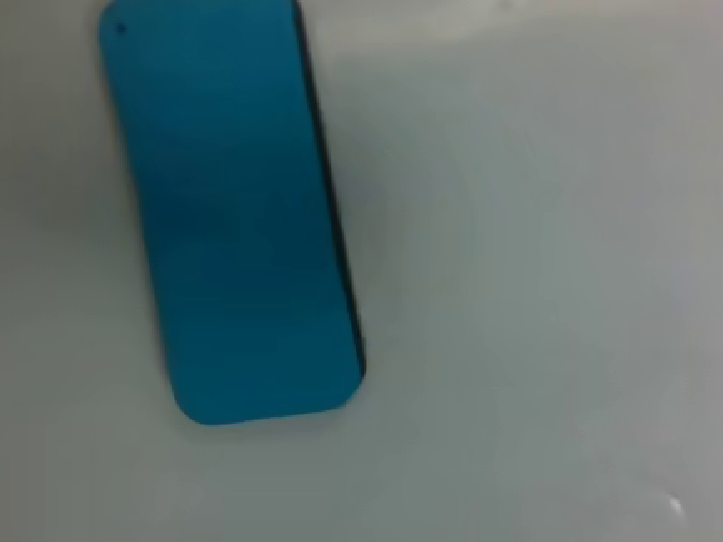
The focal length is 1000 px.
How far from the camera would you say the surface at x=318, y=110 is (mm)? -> Around 258 mm.
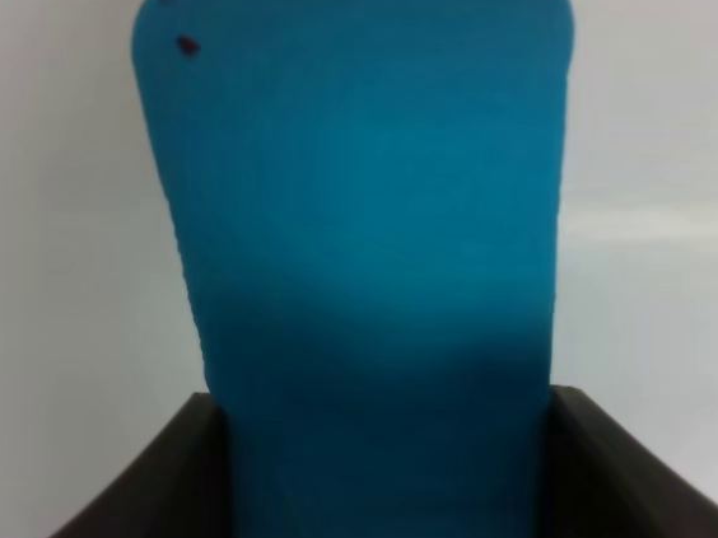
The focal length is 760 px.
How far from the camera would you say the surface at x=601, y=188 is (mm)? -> Around 316 mm.
